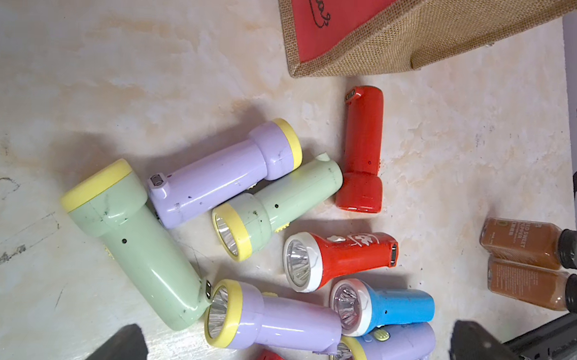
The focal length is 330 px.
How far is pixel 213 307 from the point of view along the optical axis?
0.883ft

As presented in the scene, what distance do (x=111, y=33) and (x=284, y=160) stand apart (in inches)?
6.31

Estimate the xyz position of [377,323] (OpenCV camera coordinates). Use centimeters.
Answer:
(8.4, 12.7, 31.3)

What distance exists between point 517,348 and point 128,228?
56.7cm

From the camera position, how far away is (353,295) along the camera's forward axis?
31.4 centimetres

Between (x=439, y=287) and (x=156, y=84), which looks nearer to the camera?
(x=156, y=84)

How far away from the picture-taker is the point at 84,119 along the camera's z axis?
23.8cm

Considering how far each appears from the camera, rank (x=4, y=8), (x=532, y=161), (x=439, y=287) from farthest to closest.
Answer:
1. (x=532, y=161)
2. (x=439, y=287)
3. (x=4, y=8)

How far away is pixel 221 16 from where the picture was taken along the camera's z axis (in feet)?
0.94

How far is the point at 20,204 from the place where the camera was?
8.70 inches

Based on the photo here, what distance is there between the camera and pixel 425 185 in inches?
16.12

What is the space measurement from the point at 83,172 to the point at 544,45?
0.73m

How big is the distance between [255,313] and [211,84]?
0.18m

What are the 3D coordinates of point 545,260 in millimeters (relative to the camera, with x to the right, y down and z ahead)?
(317, 92, 398)

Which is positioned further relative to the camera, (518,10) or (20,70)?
(518,10)

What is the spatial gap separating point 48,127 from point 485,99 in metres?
0.53

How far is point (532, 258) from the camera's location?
412mm

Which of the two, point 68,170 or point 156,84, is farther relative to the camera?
point 156,84

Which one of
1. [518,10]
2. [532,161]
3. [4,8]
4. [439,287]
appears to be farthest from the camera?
[532,161]

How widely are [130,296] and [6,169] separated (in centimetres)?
11.6

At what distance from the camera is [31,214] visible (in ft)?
0.73

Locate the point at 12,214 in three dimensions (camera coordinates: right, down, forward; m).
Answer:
(-0.181, 0.021, 0.219)

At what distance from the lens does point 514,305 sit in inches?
19.49
